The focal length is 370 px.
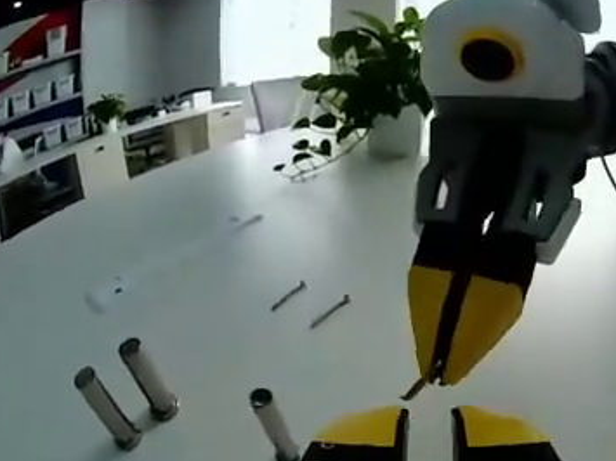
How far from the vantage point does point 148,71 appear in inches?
185.82

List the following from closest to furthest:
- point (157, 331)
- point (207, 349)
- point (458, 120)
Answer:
point (458, 120) → point (207, 349) → point (157, 331)

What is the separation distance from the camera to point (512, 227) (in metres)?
0.14

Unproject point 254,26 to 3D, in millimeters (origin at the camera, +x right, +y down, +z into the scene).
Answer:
(-730, -2168, 3552)

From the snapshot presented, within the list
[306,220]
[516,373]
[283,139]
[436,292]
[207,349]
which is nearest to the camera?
[436,292]

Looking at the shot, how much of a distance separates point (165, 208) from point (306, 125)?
1.202 ft

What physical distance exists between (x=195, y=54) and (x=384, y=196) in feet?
15.41

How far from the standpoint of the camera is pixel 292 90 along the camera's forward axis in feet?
5.79

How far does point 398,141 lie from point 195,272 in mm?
563

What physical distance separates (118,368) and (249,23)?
4083 mm

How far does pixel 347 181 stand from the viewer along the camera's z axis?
2.339 ft

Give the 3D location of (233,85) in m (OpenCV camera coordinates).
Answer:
(-0.954, -1.648, 4.013)

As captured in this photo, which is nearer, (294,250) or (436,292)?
(436,292)

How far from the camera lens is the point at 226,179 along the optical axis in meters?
0.82

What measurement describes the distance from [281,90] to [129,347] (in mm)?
1676

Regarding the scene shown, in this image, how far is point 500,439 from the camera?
73 mm

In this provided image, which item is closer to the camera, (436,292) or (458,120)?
(436,292)

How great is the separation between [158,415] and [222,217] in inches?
15.32

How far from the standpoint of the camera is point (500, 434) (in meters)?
0.07

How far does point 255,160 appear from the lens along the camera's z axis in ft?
3.12

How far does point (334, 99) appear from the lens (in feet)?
2.60

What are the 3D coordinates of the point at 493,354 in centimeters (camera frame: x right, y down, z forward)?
(14.5, 10.1, 25.5)

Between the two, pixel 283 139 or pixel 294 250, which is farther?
pixel 283 139
